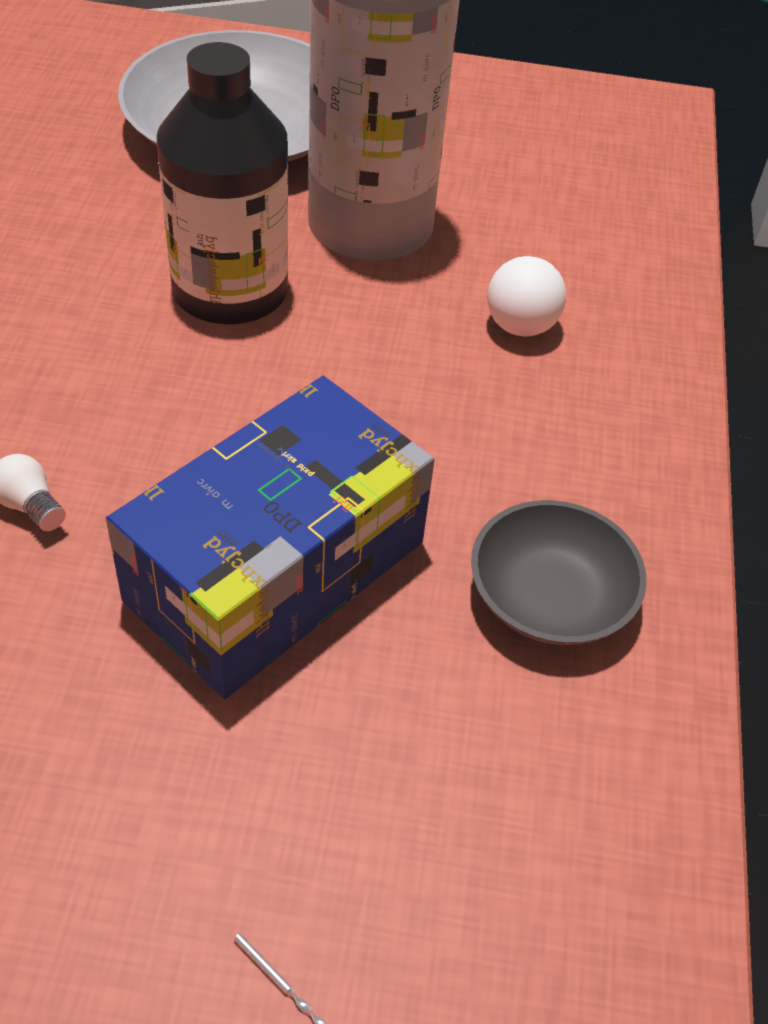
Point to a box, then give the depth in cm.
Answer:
(270, 532), 47.4 cm

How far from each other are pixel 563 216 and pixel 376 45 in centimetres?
18.8

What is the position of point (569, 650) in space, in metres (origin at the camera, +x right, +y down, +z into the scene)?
(0.082, 0.062, 0.520)

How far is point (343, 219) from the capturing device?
0.666 m

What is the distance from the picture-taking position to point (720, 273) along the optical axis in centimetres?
69.7

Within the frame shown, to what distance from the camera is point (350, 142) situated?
0.626 meters

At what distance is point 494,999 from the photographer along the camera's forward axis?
1.387ft

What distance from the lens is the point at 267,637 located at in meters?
0.488

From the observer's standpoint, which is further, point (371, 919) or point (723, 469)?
point (723, 469)

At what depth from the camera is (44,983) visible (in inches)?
16.41

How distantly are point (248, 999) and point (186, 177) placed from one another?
375mm

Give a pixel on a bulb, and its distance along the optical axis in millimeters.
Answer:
(29, 491), 532 millimeters

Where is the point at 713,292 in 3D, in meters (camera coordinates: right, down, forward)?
(0.193, -0.128, 0.684)

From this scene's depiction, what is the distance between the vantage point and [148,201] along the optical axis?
2.315 feet

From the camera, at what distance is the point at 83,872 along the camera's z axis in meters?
0.443

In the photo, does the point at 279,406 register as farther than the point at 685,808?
Yes

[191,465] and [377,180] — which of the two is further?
[377,180]

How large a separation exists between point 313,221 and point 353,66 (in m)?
0.114

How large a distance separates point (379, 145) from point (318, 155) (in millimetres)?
42
